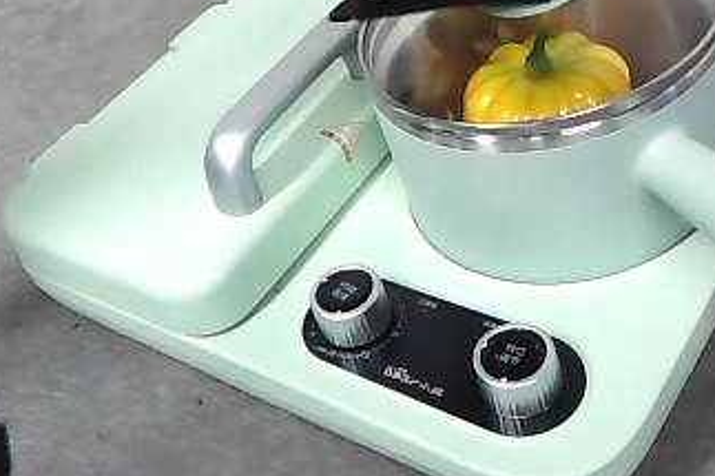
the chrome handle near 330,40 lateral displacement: Left by 2.2 centimetres
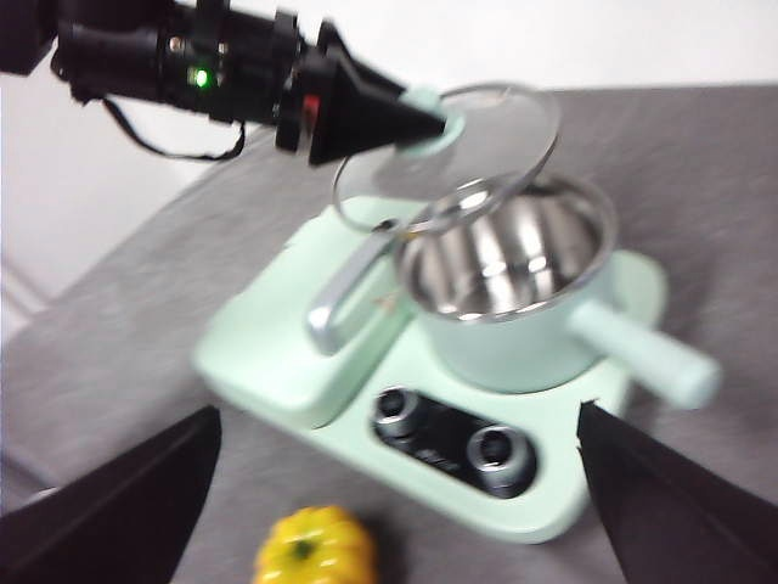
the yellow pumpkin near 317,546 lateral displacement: Left by 5.4 centimetres
